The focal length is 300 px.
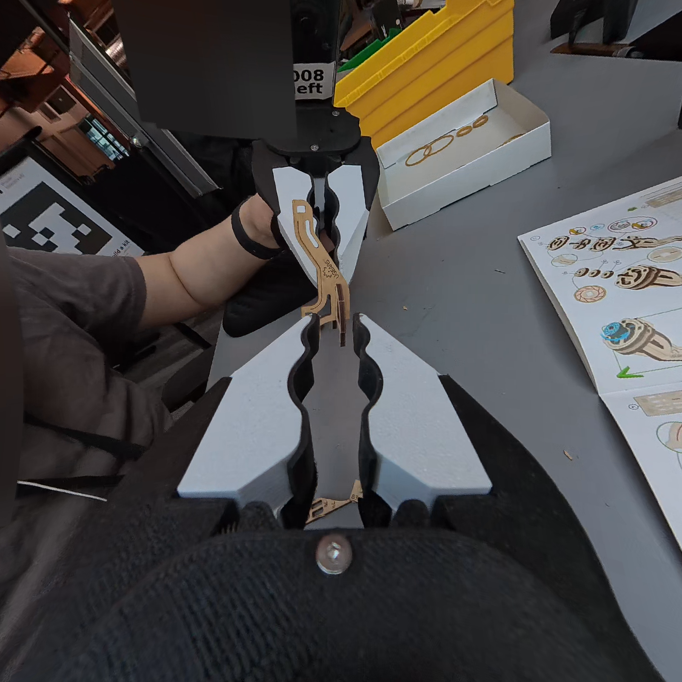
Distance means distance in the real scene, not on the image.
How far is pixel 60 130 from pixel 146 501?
706.1cm

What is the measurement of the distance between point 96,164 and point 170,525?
6.950m

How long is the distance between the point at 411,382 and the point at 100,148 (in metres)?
6.972

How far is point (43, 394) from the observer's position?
0.288m

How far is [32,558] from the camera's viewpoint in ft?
0.746

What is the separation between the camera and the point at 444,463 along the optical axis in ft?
0.226

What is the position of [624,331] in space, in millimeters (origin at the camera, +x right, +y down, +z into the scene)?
(154, -5, 165)

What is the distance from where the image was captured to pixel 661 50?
316 millimetres

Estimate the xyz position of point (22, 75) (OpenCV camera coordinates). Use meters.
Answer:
(-4.466, -3.733, 4.269)

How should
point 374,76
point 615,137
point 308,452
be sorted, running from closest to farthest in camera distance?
point 308,452 < point 615,137 < point 374,76

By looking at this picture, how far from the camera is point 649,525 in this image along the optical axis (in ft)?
0.432

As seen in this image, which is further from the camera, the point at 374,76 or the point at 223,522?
the point at 374,76

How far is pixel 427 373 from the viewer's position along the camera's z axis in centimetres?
9.6

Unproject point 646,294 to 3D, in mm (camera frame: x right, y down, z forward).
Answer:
(170, -26, 169)

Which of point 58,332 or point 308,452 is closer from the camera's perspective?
point 308,452

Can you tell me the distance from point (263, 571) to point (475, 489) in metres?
0.044

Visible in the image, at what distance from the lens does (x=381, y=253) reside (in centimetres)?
35.4

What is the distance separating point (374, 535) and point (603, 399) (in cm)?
17.5

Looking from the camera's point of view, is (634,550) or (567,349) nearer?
(634,550)

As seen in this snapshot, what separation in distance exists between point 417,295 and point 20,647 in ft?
1.279

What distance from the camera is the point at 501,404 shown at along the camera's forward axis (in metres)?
0.192

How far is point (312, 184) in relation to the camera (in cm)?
20.9

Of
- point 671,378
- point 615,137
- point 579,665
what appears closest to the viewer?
point 579,665
